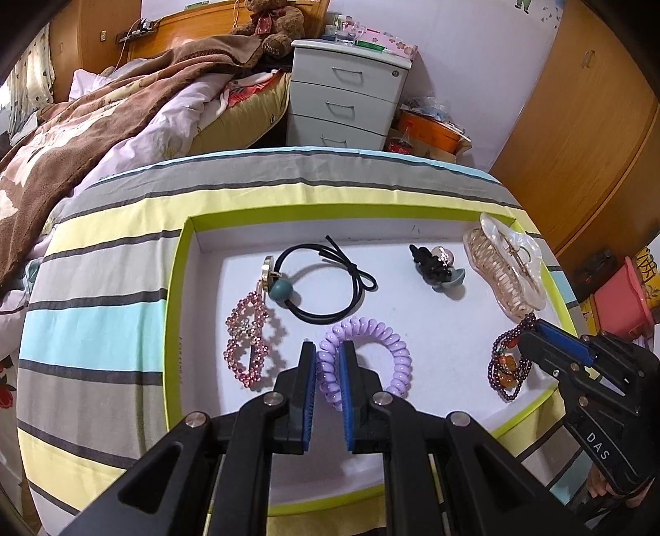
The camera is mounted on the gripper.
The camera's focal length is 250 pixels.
Input: Which object has the greater depth, point (156, 111) or point (225, 393)?
Output: point (156, 111)
Input: Where in the image can you see the teal bead?
Output: (280, 290)
